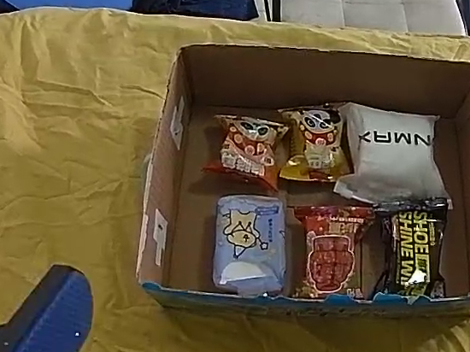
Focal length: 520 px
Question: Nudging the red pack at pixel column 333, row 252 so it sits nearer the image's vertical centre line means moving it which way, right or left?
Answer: Left

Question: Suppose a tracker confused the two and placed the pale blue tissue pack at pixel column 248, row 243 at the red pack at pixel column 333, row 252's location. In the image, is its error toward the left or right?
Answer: Right

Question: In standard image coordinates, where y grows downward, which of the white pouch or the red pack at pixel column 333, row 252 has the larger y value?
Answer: The red pack

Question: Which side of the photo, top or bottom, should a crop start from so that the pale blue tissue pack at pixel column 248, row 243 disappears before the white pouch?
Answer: Bottom

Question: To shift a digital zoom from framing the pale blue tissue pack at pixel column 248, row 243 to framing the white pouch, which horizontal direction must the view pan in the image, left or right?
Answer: Right

